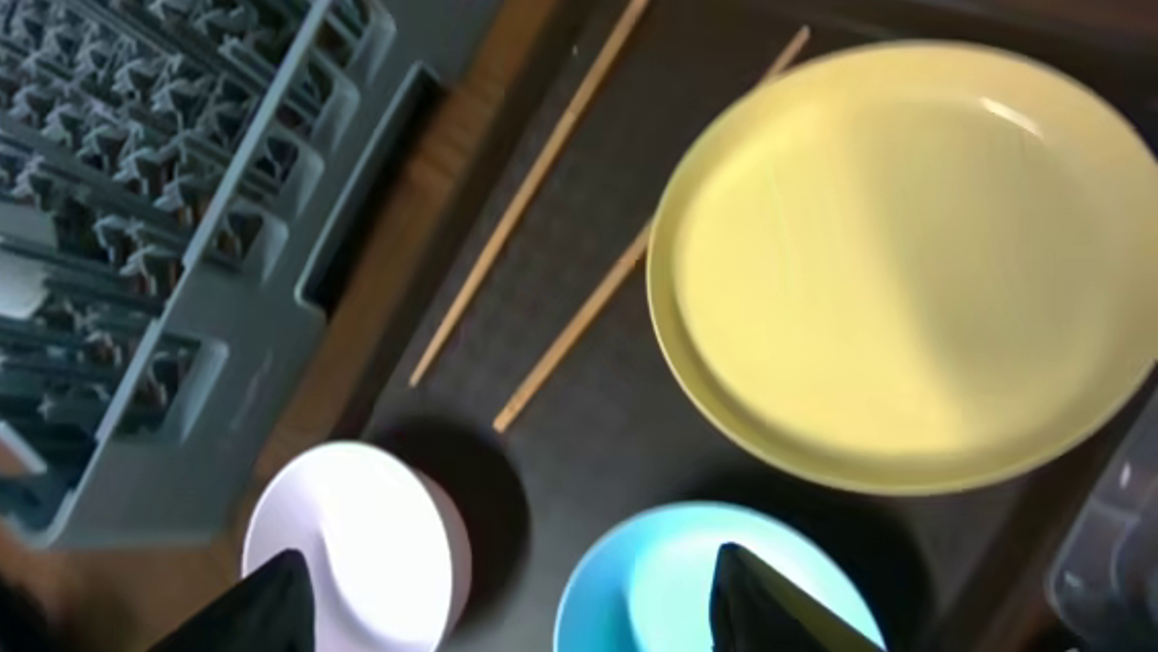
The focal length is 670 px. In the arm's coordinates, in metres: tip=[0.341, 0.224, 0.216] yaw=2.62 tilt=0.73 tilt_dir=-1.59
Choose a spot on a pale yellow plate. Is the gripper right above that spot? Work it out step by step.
Pale yellow plate: at (905, 236)
Spot straight below the gripper: (687, 537)
Offset right in the picture ≈ 0.091 m
Offset up in the picture ≈ 0.124 m
Picture right, in the arm's axes = (cos(yaw), sin(yaw)) = (cos(2.62), sin(2.62)) = (-0.867, 0.498)
Picture up, in the arm's axes = (-sin(yaw), cos(yaw)) = (-0.498, -0.867)
Move = offset right × picture right + offset up × picture up = 0.091 × (-0.867, 0.498) + 0.124 × (-0.498, -0.867) = (-0.141, -0.062) m
Goal = tip + move = (0.341, 0.224) + (-0.141, -0.062) = (0.200, 0.162) m
Length of the move = √((-0.141)² + (-0.062)²) = 0.154 m
Lined up (within 0.02 m)? 0.154 ≥ 0.02, so no
